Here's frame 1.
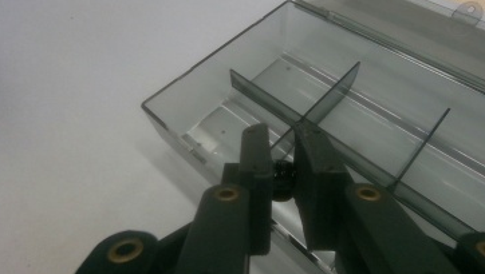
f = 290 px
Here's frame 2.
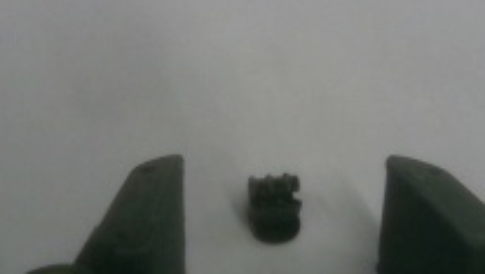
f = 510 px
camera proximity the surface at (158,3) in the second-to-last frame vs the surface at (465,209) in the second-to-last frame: The surface at (465,209) in the second-to-last frame.
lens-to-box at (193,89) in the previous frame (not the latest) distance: 7 inches.
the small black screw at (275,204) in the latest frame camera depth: 5 inches.
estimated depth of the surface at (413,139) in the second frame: 5 inches.
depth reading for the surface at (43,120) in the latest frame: 5 inches.
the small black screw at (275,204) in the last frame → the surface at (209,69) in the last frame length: 2 inches.
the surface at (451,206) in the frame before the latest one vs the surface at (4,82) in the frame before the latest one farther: The surface at (4,82) in the frame before the latest one.
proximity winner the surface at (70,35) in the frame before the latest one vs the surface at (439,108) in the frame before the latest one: The surface at (439,108) in the frame before the latest one.
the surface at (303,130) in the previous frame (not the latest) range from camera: 4 inches.
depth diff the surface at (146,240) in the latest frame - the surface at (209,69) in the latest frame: -3 inches.
